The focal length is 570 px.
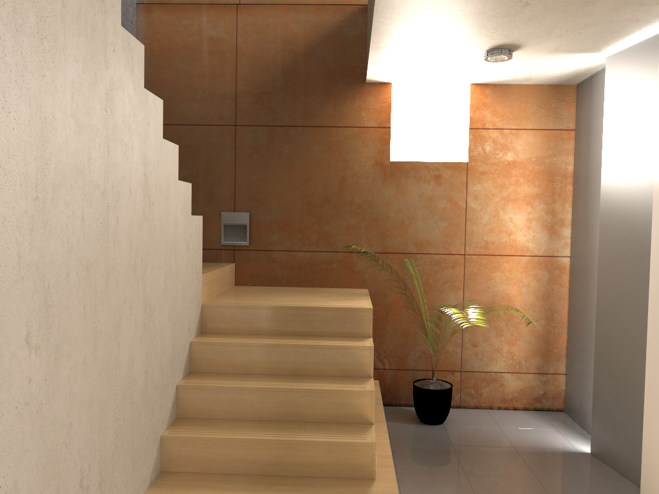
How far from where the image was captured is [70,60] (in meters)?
1.82

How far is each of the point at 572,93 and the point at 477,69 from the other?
2.96 feet

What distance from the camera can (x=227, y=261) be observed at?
4501 millimetres

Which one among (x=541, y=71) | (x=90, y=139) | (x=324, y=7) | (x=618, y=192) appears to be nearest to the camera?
(x=90, y=139)

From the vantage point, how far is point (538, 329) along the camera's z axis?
4.44m

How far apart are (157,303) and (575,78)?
3.35m

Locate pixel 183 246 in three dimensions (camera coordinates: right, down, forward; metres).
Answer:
(-0.79, 0.00, 3.09)

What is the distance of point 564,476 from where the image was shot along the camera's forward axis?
10.8 ft

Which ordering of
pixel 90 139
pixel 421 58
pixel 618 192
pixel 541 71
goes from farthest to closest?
pixel 541 71 → pixel 421 58 → pixel 618 192 → pixel 90 139

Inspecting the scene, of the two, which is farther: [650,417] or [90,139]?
[650,417]

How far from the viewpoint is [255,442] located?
9.08ft

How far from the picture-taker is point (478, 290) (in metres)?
4.44

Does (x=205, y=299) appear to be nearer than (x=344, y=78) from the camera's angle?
Yes

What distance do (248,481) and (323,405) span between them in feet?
1.76

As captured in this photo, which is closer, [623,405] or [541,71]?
[623,405]

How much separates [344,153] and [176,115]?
53.1 inches

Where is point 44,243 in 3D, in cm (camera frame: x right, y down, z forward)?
(-84, -1, 168)

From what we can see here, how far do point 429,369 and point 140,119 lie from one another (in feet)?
9.83

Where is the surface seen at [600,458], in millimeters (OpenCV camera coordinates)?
(1683, 1311, 3540)

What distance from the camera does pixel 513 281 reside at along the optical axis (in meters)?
4.43

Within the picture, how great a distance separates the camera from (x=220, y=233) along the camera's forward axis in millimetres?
4495

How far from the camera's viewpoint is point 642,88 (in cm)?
320

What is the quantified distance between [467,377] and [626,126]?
217cm
